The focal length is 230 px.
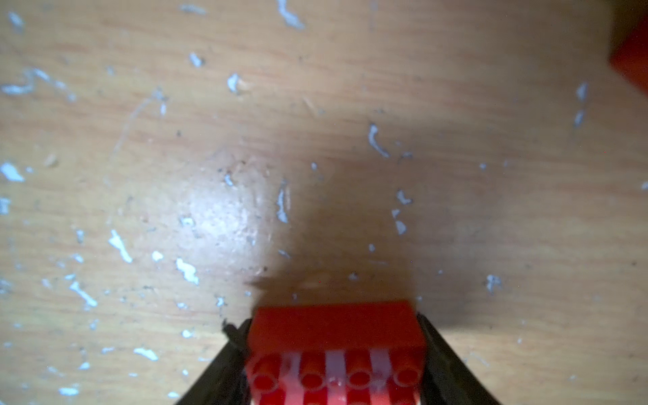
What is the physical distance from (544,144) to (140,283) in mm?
151

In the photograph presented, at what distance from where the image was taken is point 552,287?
0.093 m

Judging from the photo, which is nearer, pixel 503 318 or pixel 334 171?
pixel 334 171

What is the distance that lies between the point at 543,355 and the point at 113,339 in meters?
0.195

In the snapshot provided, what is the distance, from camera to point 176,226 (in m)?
0.081

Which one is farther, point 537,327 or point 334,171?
point 537,327

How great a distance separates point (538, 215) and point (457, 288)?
38 millimetres

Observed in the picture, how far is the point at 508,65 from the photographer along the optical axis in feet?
0.214

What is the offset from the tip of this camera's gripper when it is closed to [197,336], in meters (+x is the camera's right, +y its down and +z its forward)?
(-0.057, 0.004, 0.003)

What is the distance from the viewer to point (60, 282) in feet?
0.287

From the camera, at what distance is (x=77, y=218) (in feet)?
0.259

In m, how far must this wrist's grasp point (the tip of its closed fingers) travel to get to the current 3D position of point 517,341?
0.086

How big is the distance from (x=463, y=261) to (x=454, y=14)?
0.076 meters

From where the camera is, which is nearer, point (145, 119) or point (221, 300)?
point (145, 119)

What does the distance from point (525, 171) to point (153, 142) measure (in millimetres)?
121

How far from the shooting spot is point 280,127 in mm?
70

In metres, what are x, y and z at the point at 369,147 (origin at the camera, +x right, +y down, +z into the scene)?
(0.013, -0.016, 0.072)

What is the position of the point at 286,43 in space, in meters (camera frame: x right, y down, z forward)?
(-0.011, -0.041, 0.062)

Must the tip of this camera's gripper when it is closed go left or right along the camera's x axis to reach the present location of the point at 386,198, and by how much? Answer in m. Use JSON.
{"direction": "right", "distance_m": 0.020}

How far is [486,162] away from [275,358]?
9.1cm

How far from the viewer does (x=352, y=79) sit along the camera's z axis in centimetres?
6.6

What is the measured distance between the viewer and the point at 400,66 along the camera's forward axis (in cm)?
6.5

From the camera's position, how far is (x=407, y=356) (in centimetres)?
7.4

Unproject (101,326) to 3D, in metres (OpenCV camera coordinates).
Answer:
(-0.096, 0.049, 0.095)

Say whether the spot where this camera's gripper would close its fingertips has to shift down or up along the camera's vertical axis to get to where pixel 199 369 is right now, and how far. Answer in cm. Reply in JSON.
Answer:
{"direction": "down", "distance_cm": 2.2}
